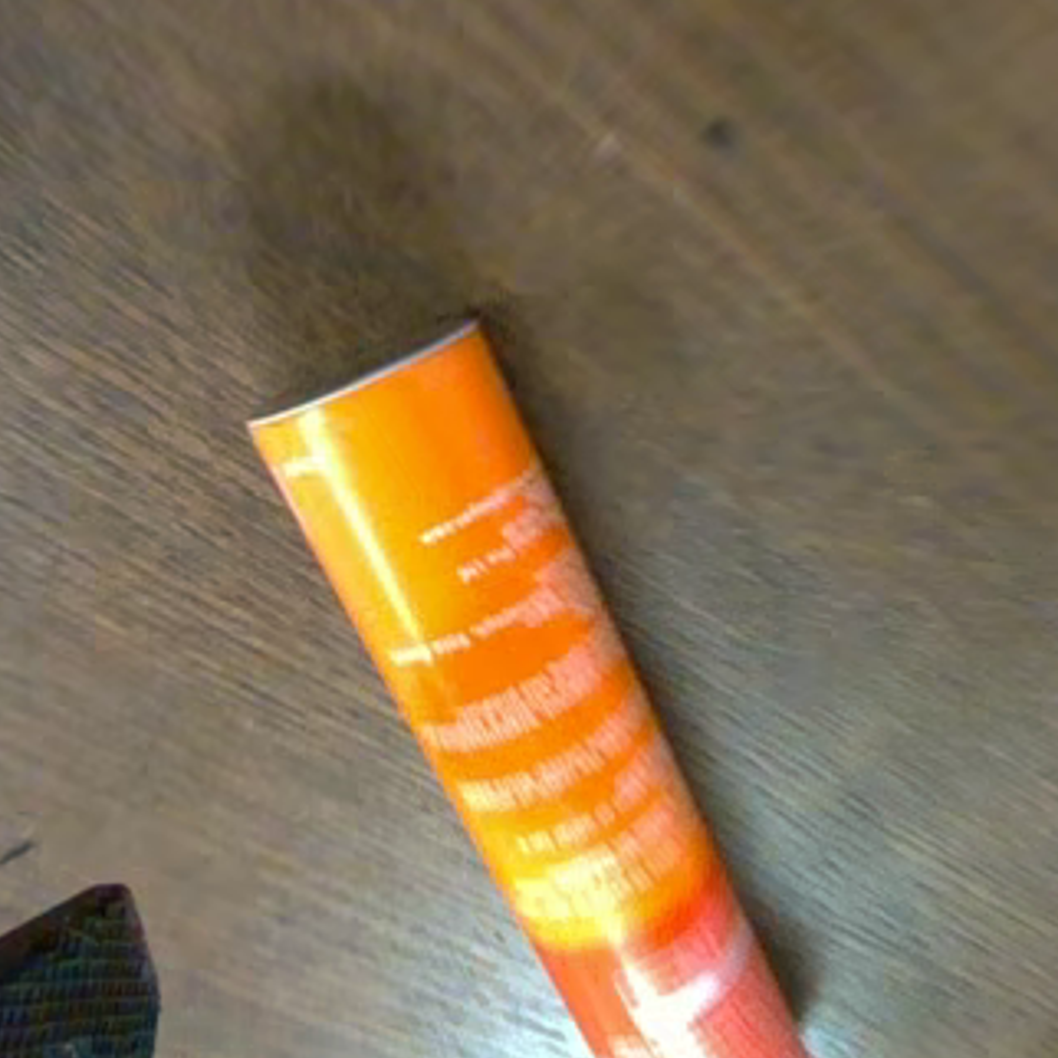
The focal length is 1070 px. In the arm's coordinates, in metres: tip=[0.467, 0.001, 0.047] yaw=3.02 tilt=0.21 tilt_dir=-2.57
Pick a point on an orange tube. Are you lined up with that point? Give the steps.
Orange tube: pixel (399, 458)
Where the gripper would land: (617, 742)
Gap right in the image ≈ -0.024 m
Gap up in the image ≈ 0.036 m
Image right, in the arm's axes = (cos(yaw), sin(yaw)) = (cos(3.02), sin(3.02)) = (-0.993, 0.121)
Image up, in the arm's axes = (-sin(yaw), cos(yaw)) = (-0.121, -0.993)
Move = gap right * image right + gap up * image up = -0.024 * (-0.993, 0.121) + 0.036 * (-0.121, -0.993) = (0.019, -0.039) m
Target = tip + move = (0.467, 0.001) + (0.019, -0.039) = (0.486, -0.038) m
Distance to move = sqrt(0.019^2 + (-0.039)^2) = 0.043 m
Lined up (within 0.02 m)? 0.043 >= 0.02, so no
